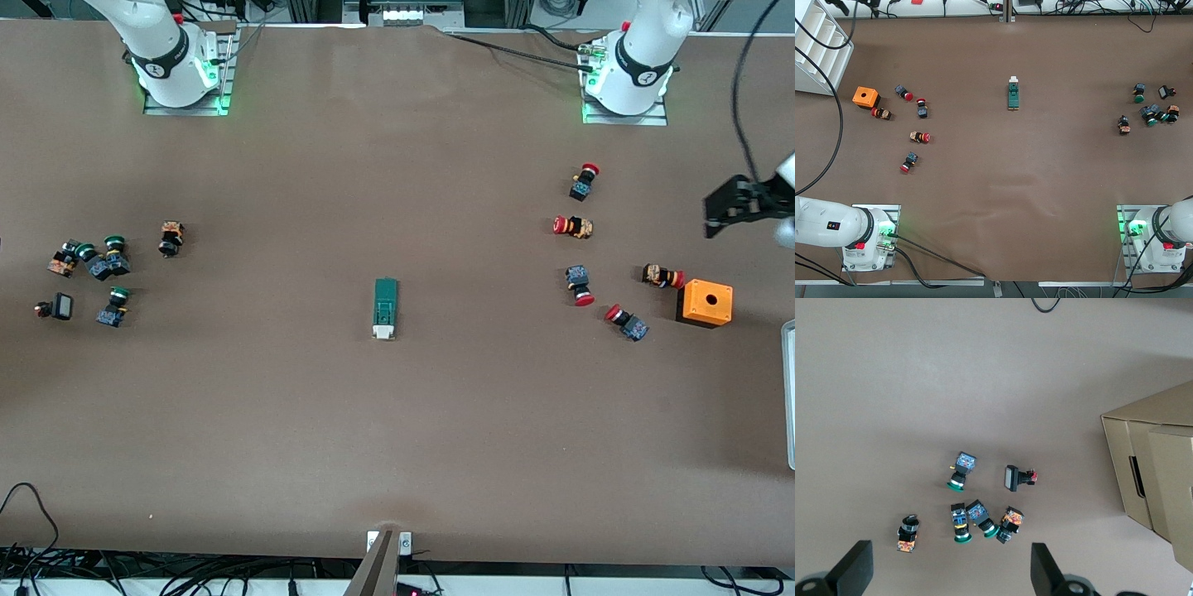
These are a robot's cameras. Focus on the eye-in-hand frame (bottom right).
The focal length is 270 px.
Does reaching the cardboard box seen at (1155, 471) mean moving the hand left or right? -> right
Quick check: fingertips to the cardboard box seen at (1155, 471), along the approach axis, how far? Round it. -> 26 centimeters
